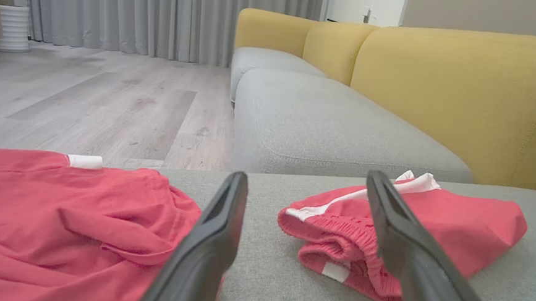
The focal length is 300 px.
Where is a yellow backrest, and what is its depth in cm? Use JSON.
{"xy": [517, 99], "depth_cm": 71.6}
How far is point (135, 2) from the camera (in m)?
2.98
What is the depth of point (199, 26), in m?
3.23
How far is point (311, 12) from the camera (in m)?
3.41
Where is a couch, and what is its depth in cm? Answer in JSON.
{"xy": [476, 107], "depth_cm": 82.5}
